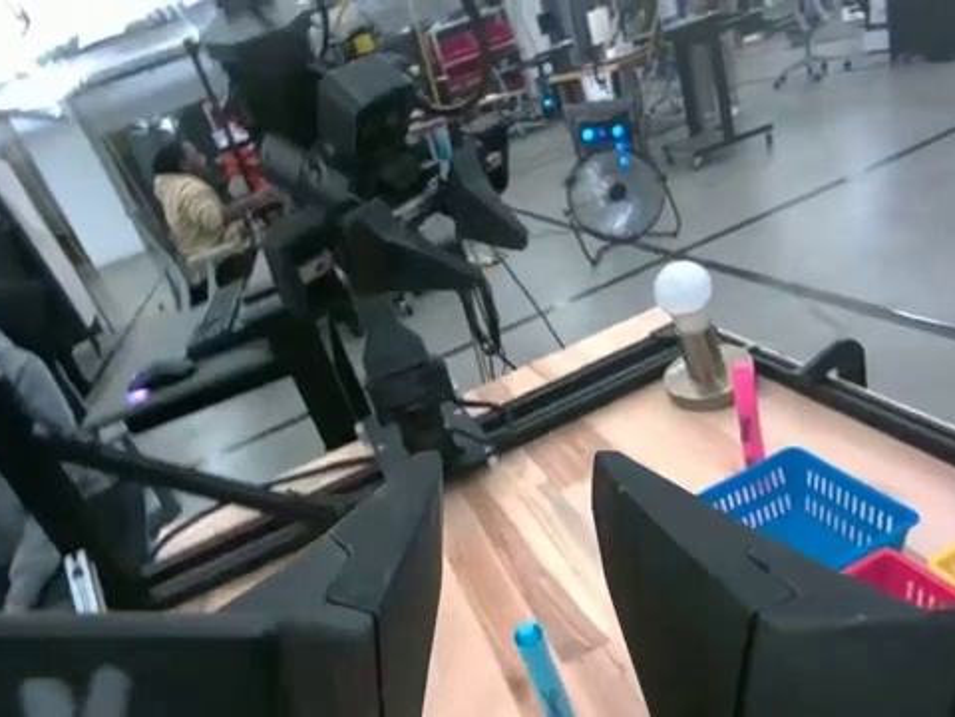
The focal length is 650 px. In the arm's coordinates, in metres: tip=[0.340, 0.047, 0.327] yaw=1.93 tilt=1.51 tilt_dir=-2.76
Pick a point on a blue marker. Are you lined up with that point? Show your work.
Blue marker: at (530, 638)
Spot straight below the gripper: below the image
Error right in the image ≈ -0.034 m
Error up in the image ≈ 0.175 m
Image right, in the arm's axes = (cos(yaw), sin(yaw)) = (cos(1.93), sin(1.93)) = (-0.352, 0.936)
Image up, in the arm's axes = (-sin(yaw), cos(yaw)) = (-0.936, -0.352)
Move = error right × image right + error up × image up = -0.034 × (-0.352, 0.936) + 0.175 × (-0.936, -0.352) = (-0.152, -0.093) m
Target = tip + move = (0.340, 0.047) + (-0.152, -0.093) = (0.188, -0.046) m
Length of the move = √((-0.152)² + (-0.093)²) = 0.178 m
Lined up (within 0.02 m)? 0.178 ≥ 0.02, so no
